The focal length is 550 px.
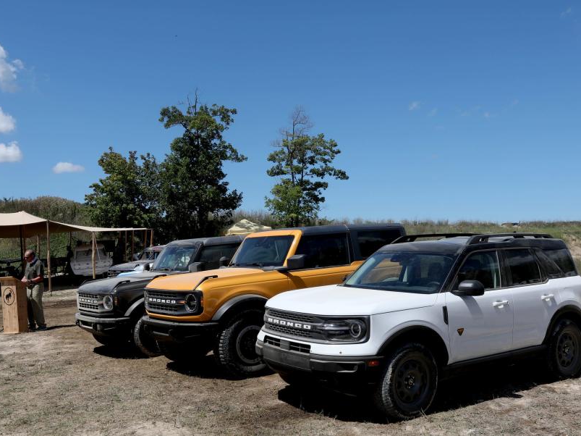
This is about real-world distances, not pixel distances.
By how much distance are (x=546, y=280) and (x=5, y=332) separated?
1078 cm

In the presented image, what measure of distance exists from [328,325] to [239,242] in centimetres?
511

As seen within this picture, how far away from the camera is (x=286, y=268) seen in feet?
25.5

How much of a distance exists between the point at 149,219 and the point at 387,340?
3226 centimetres

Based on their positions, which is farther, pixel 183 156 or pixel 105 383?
pixel 183 156

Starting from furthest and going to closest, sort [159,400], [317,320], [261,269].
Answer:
[261,269] → [159,400] → [317,320]

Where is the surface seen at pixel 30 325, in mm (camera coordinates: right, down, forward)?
(-5848, 2420, 12179)

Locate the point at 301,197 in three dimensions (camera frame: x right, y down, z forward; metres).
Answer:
(0.66, -1.27, 34.05)

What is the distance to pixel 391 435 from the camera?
5014mm

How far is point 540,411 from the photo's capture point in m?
5.74

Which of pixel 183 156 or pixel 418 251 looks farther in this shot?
pixel 183 156

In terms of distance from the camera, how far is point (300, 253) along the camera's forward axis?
26.8 ft

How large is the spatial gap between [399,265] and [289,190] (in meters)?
27.3

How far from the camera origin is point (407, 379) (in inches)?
214

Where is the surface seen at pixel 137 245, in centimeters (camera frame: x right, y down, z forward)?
(-1073, 196, 3828)

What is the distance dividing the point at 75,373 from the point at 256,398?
3.25 m

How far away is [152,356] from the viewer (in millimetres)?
9037

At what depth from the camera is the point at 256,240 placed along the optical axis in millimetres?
8884

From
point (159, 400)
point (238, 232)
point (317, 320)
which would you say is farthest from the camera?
point (238, 232)

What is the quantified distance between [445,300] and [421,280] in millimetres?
407

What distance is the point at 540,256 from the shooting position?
696cm

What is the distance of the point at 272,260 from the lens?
27.2ft

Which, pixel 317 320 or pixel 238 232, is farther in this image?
pixel 238 232
